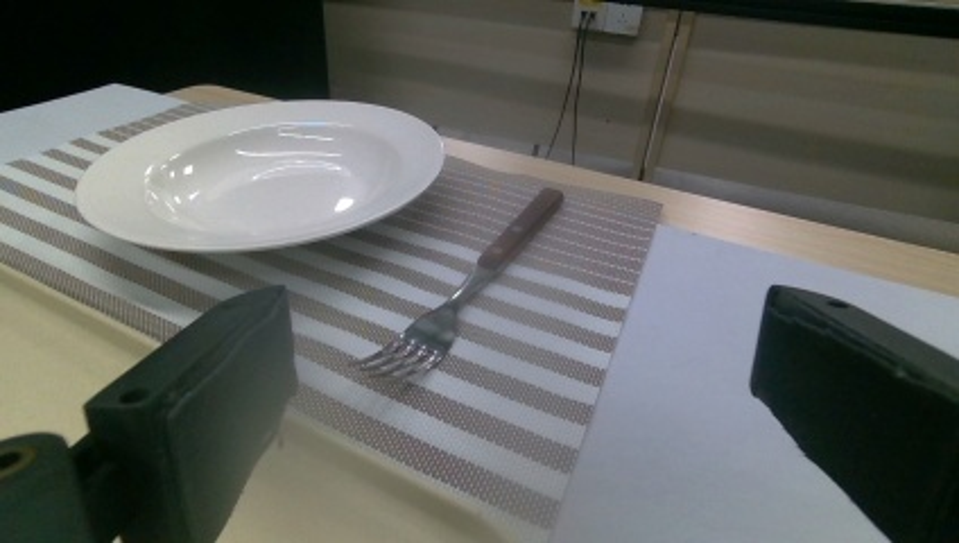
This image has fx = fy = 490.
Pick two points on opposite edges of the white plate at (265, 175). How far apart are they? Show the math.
Actual span: about 20.0 cm
Opposite edges: (76, 197), (441, 156)
Span in pixels = sqrt((441 - 76)^2 + (197 - 156)^2) = 367 px
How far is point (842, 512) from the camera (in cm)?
16.9
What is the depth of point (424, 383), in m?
0.210
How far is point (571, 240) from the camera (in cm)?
30.4
